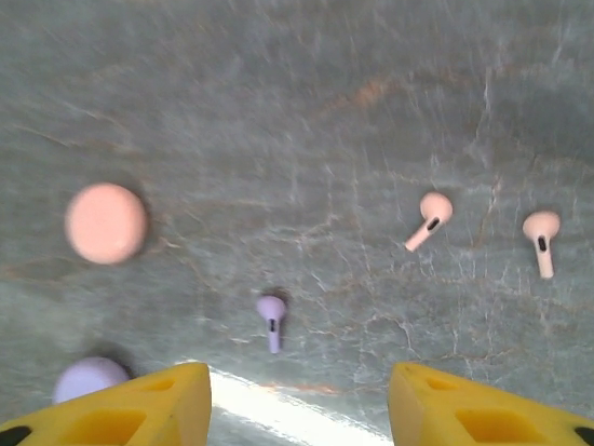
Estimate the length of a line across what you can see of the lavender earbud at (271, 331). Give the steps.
Real size ≈ 3.2 cm
Opposite edges: (271, 295), (271, 352)
Size in pixels = 352 − 295 = 57 px
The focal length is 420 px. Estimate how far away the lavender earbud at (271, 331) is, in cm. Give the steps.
Distance = focal length × real size ÷ size in pixels = 420 × 3.2 ÷ 57 = 23.6 cm
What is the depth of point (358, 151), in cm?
23.6
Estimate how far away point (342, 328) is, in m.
0.23
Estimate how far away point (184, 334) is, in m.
0.26
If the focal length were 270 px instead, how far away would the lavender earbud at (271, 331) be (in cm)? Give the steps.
Distance = focal length × real size ÷ size in pixels = 270 × 3.2 ÷ 57 = 15.2 cm
